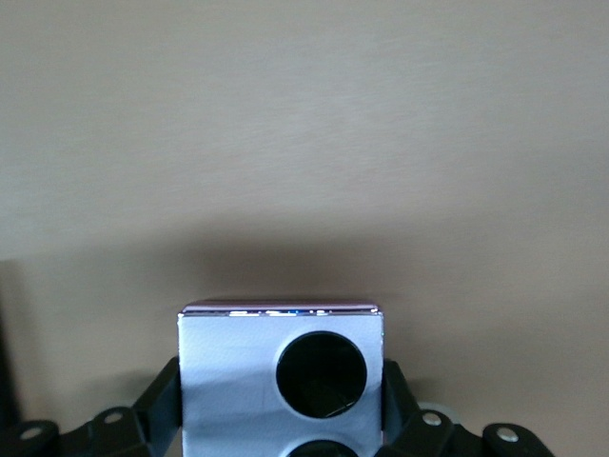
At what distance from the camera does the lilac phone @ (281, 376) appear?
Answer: Looks like 130 millimeters.
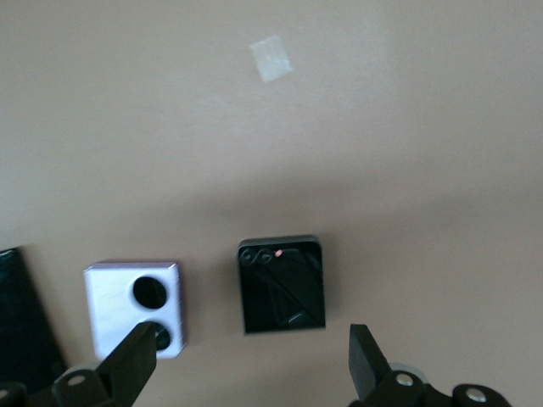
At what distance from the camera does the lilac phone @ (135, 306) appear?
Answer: Looks like 278 millimeters.
